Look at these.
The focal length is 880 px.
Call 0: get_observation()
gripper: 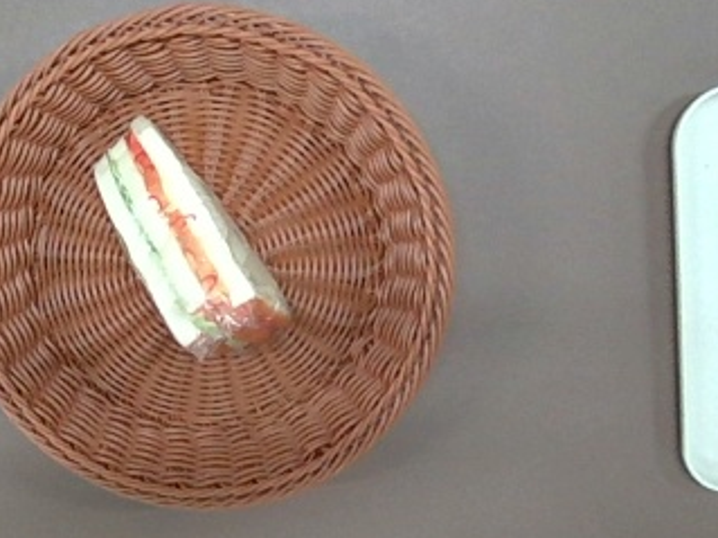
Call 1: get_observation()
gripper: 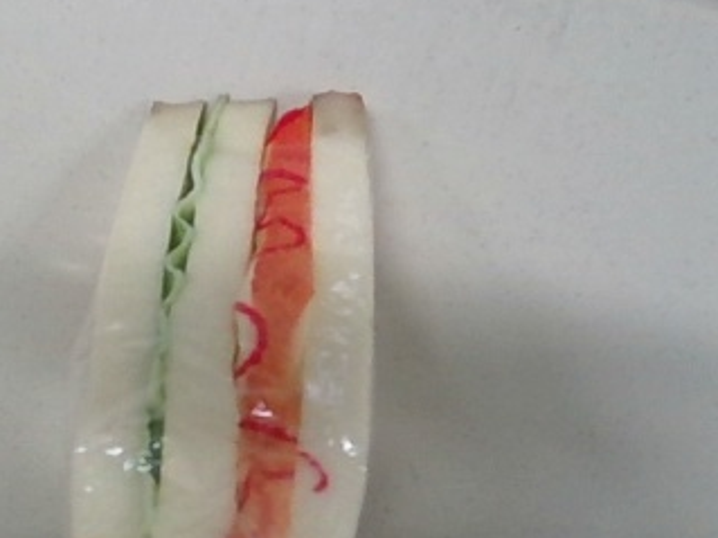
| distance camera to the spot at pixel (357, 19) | 19.4 cm |
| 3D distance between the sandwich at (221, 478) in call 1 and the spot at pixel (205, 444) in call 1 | 0.6 cm |
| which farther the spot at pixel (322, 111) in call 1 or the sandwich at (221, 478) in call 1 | the spot at pixel (322, 111) in call 1 |
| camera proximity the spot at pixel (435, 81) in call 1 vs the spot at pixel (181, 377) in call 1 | the spot at pixel (181, 377) in call 1 |
